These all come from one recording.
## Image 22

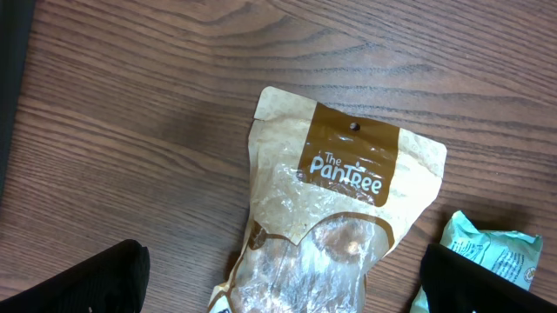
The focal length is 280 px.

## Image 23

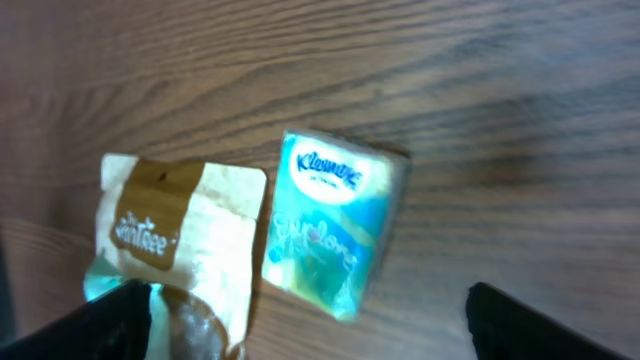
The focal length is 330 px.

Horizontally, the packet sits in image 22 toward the right.
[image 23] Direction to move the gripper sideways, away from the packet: right.
